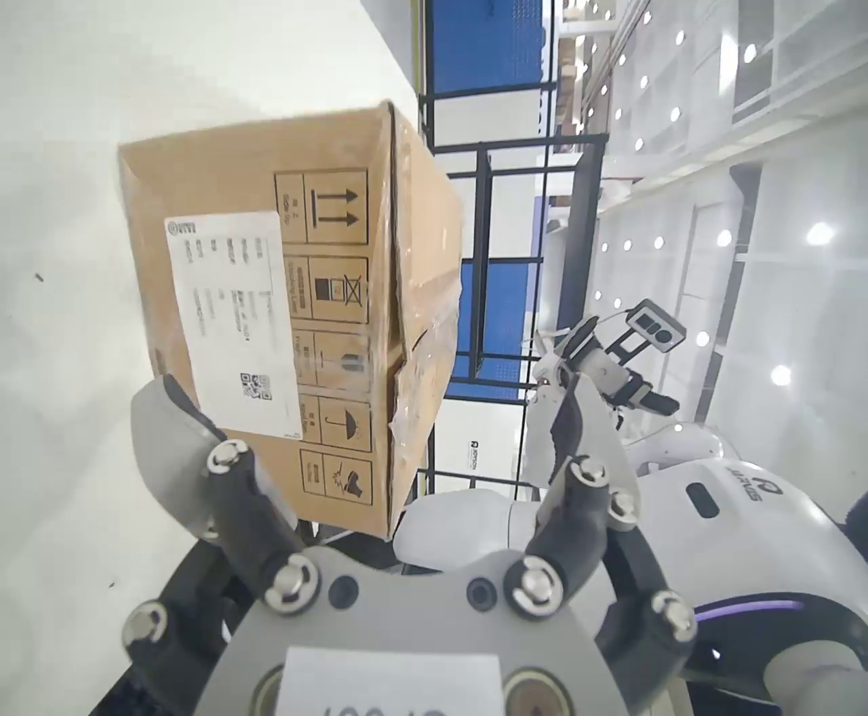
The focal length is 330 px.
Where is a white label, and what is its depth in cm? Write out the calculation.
Pixel: (231, 319)
Edges: (220, 214), (245, 431)
Size in the image = √((245 - 220)² + (431 - 214)²) = 218 px
True size ≈ 13.1 cm
Depth = focal length × true size / size in the image = 330 × 13.1 / 218 = 19.8 cm
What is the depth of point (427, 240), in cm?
21.8
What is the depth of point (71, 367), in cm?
15.5
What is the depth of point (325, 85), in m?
0.348
